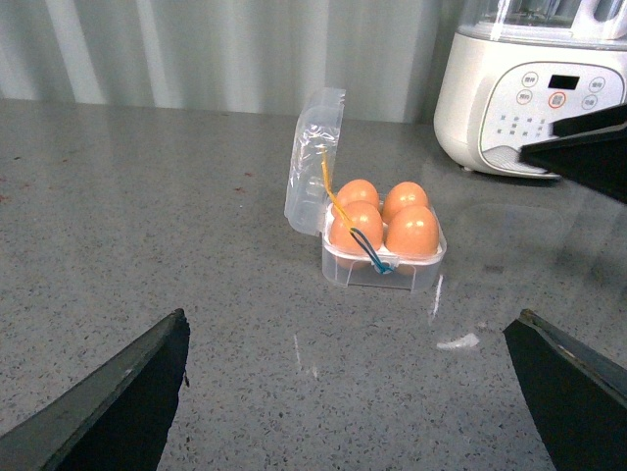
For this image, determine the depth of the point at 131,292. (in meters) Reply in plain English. 0.305m from the camera.
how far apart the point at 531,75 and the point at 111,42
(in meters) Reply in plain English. I'd say 0.688m.
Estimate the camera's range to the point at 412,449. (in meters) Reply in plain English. It's about 0.209m away.
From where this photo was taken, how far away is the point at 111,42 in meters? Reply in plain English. Depth: 0.701m.
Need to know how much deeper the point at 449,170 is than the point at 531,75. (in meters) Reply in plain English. Approximately 0.112m.
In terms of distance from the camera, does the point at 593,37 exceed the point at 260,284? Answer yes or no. Yes.
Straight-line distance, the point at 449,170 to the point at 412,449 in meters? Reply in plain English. I get 0.427m.
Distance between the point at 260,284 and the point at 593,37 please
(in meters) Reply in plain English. roughly 0.478m
